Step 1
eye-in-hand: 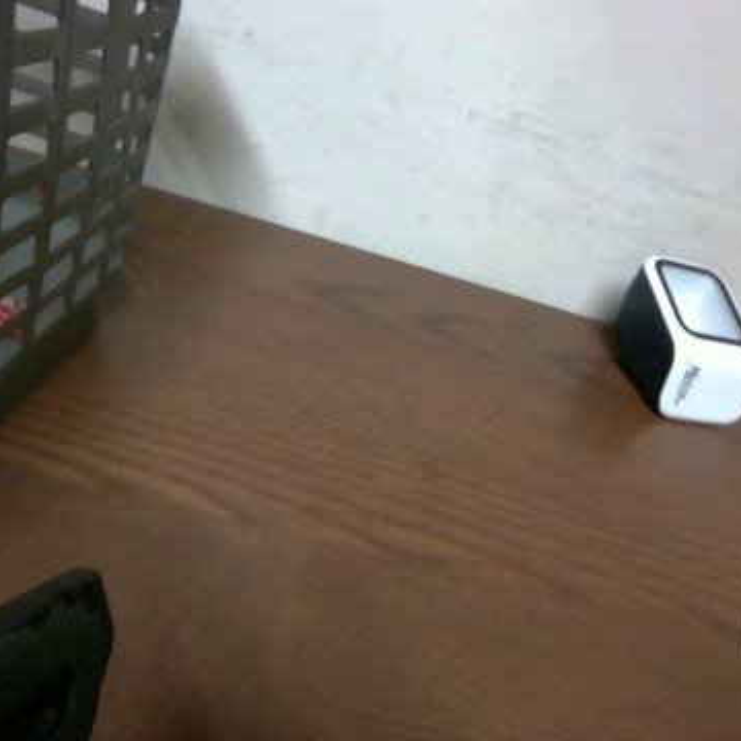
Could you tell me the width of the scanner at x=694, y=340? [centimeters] 10.3
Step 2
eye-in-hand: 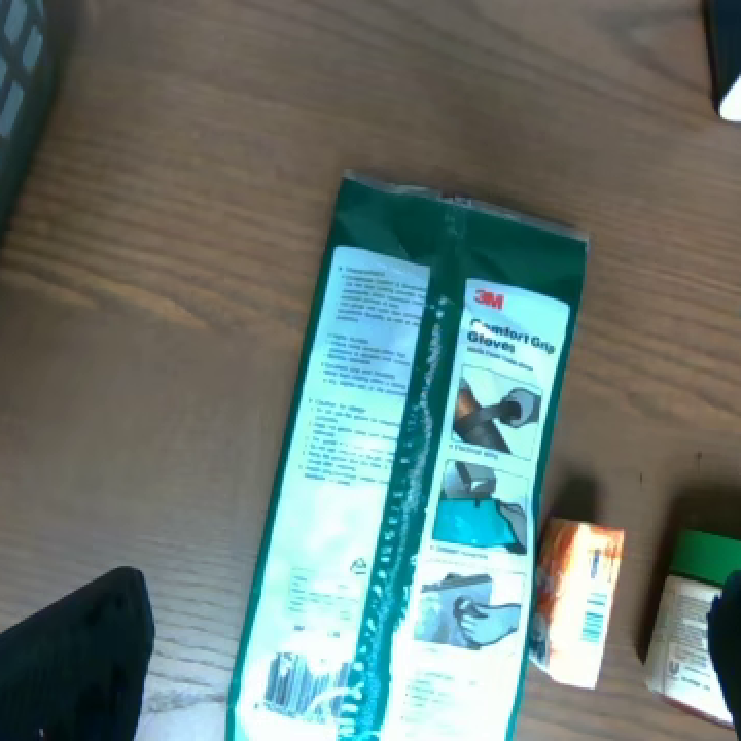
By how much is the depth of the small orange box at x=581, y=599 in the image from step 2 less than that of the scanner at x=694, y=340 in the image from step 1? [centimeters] 18.3
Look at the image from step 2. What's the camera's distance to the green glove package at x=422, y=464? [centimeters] 32.1
